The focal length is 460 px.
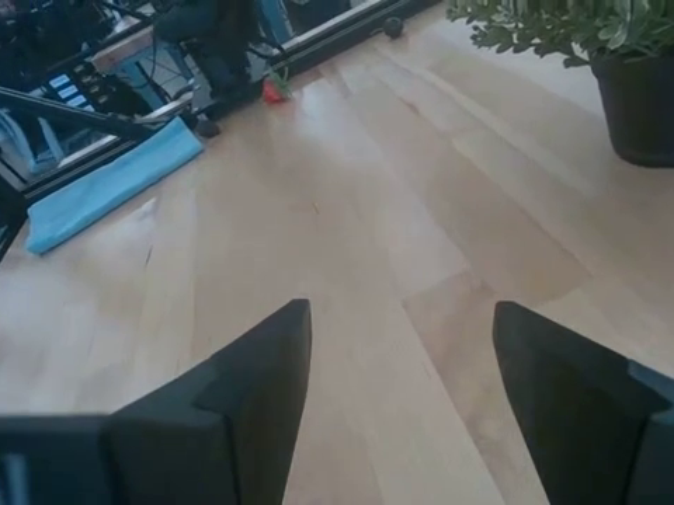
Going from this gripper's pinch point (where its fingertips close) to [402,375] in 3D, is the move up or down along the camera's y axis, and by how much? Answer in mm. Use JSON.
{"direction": "down", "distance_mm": 45}

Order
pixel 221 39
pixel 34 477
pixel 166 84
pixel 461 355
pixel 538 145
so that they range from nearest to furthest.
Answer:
pixel 34 477, pixel 461 355, pixel 538 145, pixel 221 39, pixel 166 84

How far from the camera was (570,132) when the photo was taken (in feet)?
1.023

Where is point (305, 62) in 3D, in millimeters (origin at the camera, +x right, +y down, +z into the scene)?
(-44, -272, 648)

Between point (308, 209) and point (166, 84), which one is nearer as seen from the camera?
point (308, 209)

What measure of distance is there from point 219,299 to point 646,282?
27.1cm

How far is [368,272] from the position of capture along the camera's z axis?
295 millimetres

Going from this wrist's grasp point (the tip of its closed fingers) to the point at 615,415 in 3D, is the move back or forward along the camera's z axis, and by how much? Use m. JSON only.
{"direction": "back", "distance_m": 0.048}

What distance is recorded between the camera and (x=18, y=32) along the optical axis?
1.697 m

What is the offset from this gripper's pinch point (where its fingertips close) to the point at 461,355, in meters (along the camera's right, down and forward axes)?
(0.045, 0.034, 0.115)

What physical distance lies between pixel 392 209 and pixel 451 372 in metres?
0.146

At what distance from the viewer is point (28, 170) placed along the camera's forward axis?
2.281ft

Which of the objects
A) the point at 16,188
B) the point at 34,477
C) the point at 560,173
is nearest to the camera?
the point at 34,477

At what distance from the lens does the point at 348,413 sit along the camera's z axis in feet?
0.744

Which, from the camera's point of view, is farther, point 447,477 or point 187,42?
point 187,42

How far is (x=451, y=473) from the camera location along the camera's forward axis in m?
0.186

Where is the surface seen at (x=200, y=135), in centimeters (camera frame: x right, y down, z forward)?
(-18.5, -15.9, 62.5)

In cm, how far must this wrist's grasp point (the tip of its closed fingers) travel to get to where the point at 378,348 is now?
14.4

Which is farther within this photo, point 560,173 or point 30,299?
point 30,299

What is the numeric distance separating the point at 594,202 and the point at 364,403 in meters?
0.176

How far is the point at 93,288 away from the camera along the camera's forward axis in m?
0.437

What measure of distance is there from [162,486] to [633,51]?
246mm

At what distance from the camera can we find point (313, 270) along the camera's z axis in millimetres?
320

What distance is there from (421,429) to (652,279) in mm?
132

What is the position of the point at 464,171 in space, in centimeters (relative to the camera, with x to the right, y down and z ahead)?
(9.5, -6.0, 33.0)

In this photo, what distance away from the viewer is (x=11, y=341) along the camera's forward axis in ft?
1.395
